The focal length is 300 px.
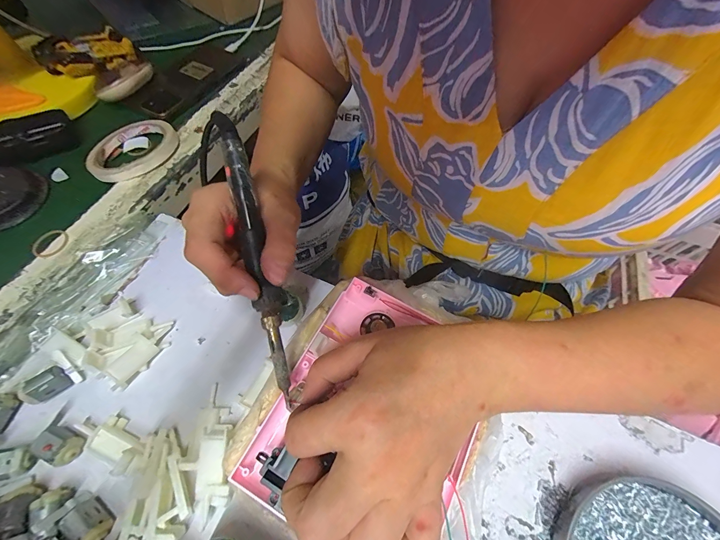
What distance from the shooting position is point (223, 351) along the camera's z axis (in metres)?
0.266

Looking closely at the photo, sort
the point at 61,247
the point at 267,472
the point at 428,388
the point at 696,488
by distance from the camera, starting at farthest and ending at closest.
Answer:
the point at 61,247 > the point at 696,488 > the point at 267,472 > the point at 428,388

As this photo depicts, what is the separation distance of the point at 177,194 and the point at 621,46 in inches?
15.62

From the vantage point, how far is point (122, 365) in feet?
0.805

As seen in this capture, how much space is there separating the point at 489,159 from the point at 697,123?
0.294 ft

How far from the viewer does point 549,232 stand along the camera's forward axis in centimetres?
20.4

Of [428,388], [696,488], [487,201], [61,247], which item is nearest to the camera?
[428,388]

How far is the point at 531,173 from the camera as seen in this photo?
18.2 cm

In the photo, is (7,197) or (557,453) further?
(7,197)

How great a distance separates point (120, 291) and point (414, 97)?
306 millimetres

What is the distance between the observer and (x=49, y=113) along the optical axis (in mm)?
364

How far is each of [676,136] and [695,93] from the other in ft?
0.059

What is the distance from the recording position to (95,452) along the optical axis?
22.2cm

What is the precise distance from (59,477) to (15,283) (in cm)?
17.1

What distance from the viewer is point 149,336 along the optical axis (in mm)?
264

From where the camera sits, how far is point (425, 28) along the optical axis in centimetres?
17.2

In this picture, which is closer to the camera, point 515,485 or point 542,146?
point 542,146

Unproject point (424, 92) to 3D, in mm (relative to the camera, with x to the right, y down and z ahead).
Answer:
(40, -110, 188)

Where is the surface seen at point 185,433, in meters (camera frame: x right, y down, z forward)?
(-0.136, 0.127, 0.235)

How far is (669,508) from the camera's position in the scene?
21.2cm

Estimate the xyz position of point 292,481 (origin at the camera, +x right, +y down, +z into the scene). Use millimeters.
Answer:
(-35, 111, 159)

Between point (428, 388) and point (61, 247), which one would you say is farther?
point (61, 247)

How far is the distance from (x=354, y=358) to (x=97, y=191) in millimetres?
393
